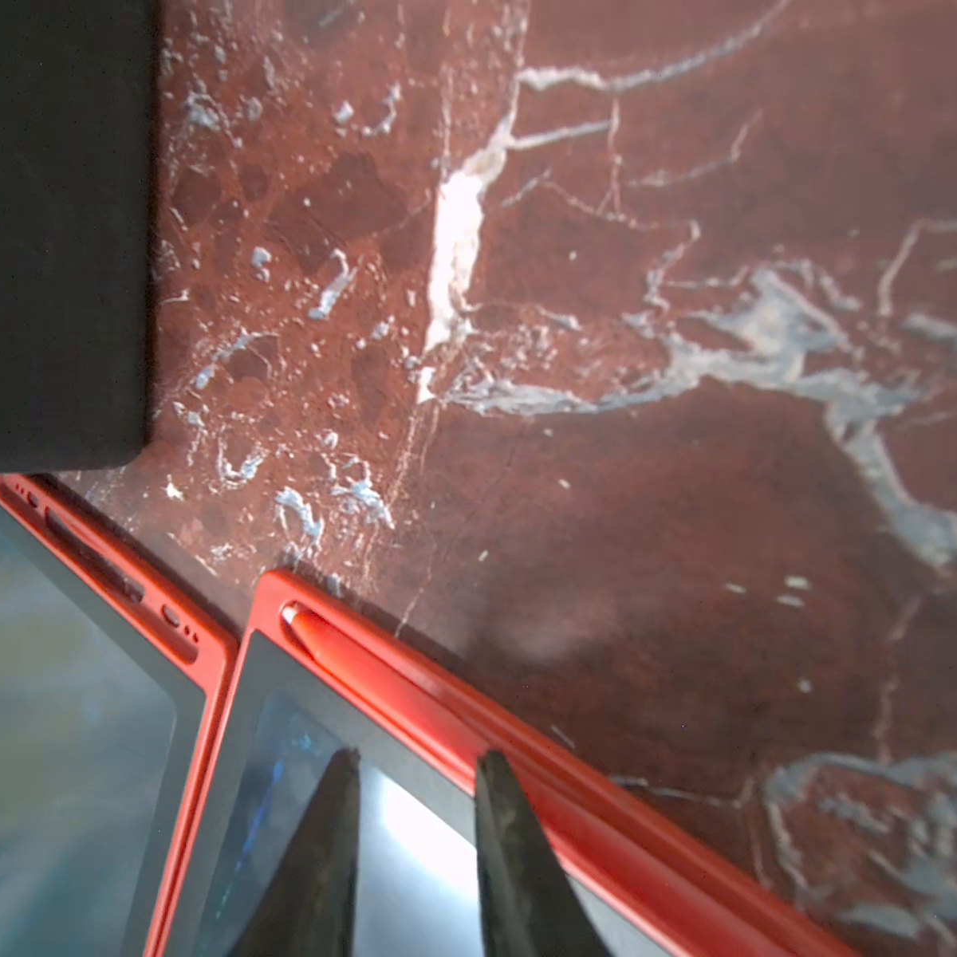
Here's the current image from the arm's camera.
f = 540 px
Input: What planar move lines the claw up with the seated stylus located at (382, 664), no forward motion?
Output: Shift 0.7 centimetres to the left and 0.1 centimetres up.
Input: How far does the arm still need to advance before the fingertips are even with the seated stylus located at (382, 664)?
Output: I'd say 2.4 centimetres.
